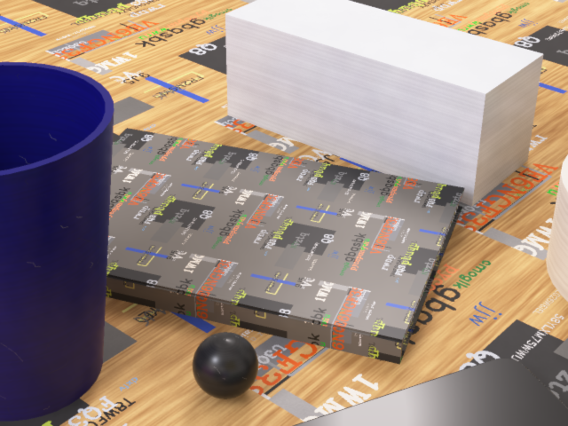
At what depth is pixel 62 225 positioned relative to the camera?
35.2cm

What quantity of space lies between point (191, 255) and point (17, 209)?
143mm

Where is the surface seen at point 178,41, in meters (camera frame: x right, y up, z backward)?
(-0.072, 0.118, -0.714)

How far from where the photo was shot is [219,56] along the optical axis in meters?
0.692

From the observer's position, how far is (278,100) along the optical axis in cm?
58.7

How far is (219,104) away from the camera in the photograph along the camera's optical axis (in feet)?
2.069

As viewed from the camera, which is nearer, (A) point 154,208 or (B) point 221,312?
(B) point 221,312

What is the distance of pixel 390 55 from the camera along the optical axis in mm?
536

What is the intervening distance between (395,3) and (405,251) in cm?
35.3

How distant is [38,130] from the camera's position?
40.9 cm

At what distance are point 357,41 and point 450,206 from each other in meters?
0.108

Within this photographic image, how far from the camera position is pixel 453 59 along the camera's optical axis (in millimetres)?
532

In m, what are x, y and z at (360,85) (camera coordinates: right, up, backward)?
(0.040, 0.067, -0.544)

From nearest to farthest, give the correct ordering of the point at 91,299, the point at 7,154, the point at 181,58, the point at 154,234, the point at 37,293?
the point at 37,293, the point at 91,299, the point at 7,154, the point at 154,234, the point at 181,58

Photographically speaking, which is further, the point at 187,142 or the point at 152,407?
the point at 187,142

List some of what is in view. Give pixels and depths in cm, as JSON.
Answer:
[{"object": "block", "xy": [384, 90], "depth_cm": 53.6}, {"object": "book", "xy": [275, 241], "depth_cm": 48.0}]

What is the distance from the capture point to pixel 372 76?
0.537m

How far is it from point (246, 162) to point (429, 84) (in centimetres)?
10.4
